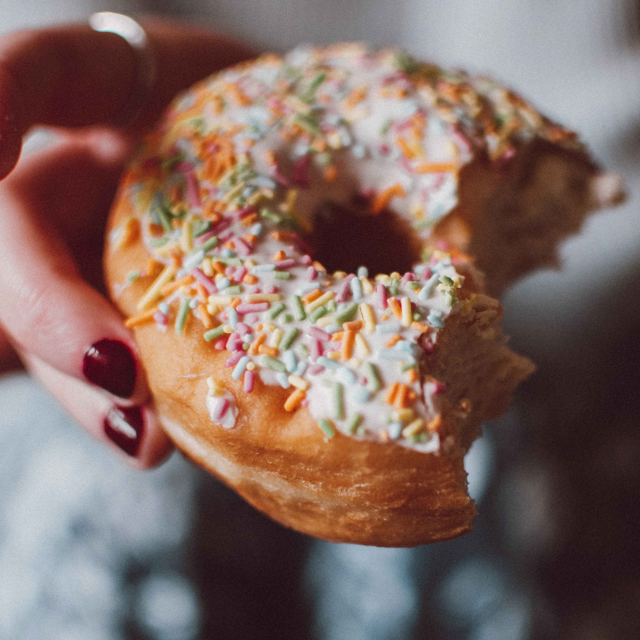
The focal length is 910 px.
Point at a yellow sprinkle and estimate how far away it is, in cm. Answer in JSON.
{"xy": [156, 288], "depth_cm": 16.1}
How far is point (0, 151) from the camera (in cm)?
15.7
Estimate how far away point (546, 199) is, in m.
0.201
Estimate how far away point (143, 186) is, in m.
0.179
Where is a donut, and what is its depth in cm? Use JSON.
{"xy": [338, 278], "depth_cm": 16.1}
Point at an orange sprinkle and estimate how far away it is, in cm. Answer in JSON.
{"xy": [436, 168], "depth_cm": 17.7}
